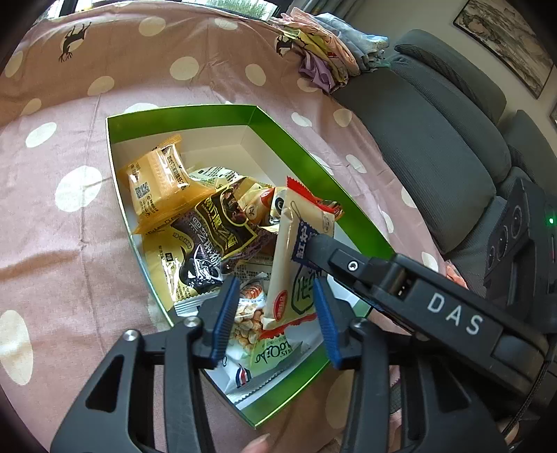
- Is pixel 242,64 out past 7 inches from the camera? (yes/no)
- Yes.
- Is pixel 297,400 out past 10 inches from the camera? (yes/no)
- No.
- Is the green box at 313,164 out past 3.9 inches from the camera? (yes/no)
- Yes.
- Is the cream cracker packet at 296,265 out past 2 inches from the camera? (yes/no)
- Yes.
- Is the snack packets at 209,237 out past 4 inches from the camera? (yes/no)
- Yes.
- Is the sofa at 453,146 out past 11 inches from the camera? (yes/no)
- Yes.
